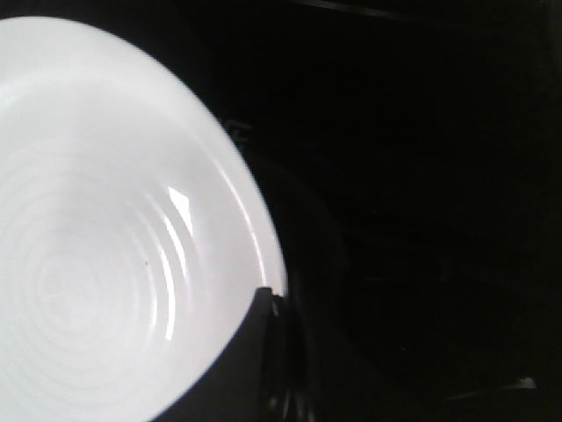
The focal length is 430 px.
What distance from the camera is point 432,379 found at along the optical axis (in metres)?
0.165

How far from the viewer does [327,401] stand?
6.3 centimetres

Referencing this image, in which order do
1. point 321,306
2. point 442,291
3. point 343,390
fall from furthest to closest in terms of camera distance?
point 442,291
point 321,306
point 343,390

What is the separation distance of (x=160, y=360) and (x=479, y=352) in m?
0.115

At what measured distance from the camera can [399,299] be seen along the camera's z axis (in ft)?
0.563

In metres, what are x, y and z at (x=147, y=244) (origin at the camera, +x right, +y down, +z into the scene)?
(-0.044, 0.015, 0.147)

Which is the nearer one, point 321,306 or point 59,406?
point 321,306

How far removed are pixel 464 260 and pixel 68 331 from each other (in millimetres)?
146

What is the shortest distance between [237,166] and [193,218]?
0.023 meters

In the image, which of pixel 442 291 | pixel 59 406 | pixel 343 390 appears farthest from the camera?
pixel 442 291

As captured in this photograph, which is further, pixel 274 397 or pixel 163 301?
pixel 163 301

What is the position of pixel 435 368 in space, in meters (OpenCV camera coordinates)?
(0.059, 0.063, 0.165)

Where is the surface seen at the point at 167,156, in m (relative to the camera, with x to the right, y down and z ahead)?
(-0.038, -0.015, 0.147)

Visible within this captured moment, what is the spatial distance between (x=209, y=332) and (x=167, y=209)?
43mm

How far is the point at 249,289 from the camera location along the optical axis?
0.131 metres

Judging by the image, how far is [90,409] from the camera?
14.3 cm

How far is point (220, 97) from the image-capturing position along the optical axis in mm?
209

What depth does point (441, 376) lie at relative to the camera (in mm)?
164

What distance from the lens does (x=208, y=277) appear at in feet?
0.464

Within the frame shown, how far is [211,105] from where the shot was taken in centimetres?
20.9

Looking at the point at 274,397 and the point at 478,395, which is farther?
the point at 478,395

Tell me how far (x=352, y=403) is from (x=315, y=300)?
0.097ft

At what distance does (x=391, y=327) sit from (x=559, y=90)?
4.37 inches
